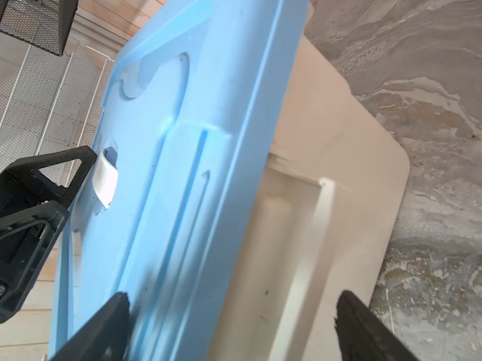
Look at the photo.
Question: Approach-axis distance from fingertips to the blue lid, please.
Answer: 1.2 inches.

Question: How far is it from the fingertips to the marble?
Answer: 9.5 inches.

Question: Which way should you move, and how far in each direction, so you point directly at the blue lid?
Answer: 0.4 inches left; 2.7 inches up.

